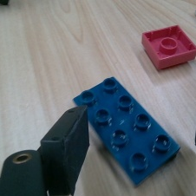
How wide do my fingers need to spread to hold the flat blue brick @ (128,128)? Give it in cm.
Answer:
3.1 centimeters.
Measure longest side of the flat blue brick @ (128,128). Give it in cm.
Answer:
6.2 centimeters.
Estimate the distance from the camera to the small red brick @ (169,46). Give it in cm.
Answer:
14.8 centimeters.
how far away is the flat blue brick @ (128,128) from the camera in this shot
Give it in cm.
Answer:
10.8 centimeters.
